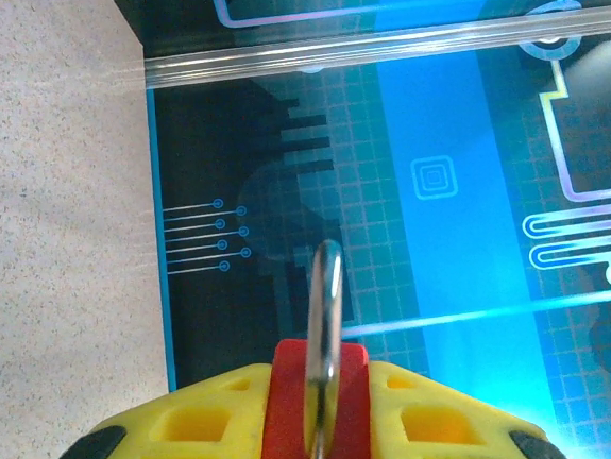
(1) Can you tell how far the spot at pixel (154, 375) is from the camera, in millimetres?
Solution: 561
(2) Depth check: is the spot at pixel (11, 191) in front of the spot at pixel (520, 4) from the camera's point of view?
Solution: Yes
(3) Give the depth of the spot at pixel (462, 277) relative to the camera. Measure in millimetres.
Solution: 699
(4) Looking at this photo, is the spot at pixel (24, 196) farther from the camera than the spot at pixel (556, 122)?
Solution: No
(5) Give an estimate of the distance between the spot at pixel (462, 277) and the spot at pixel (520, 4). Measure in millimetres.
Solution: 493
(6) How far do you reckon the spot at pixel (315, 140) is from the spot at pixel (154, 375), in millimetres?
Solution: 461
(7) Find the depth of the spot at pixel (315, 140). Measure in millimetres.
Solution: 747
